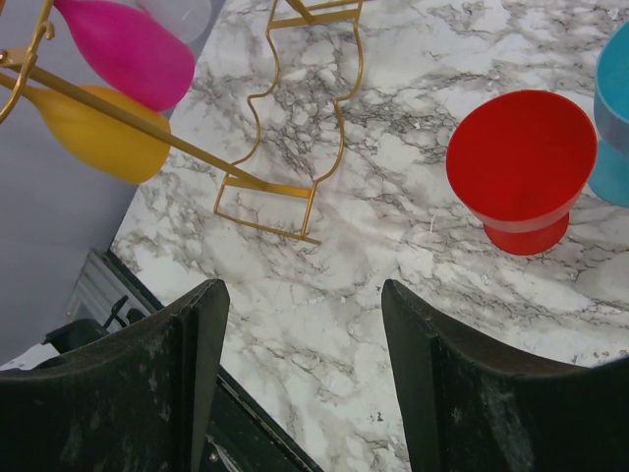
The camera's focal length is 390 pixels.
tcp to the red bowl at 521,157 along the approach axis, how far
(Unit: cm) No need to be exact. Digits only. 13
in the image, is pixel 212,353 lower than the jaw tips yes
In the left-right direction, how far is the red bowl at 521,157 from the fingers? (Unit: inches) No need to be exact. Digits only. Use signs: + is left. -6
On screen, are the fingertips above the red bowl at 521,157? no
